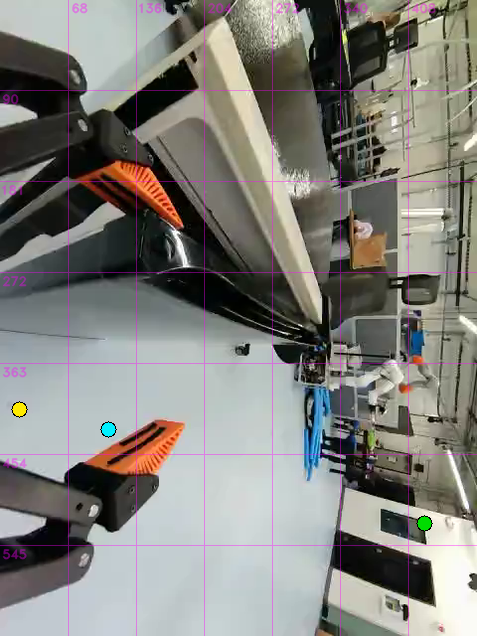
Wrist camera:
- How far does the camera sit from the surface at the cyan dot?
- approx. 91 cm
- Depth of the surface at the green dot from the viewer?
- approx. 557 cm
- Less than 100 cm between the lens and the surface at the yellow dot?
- yes
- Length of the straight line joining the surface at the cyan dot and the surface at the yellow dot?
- approx. 32 cm
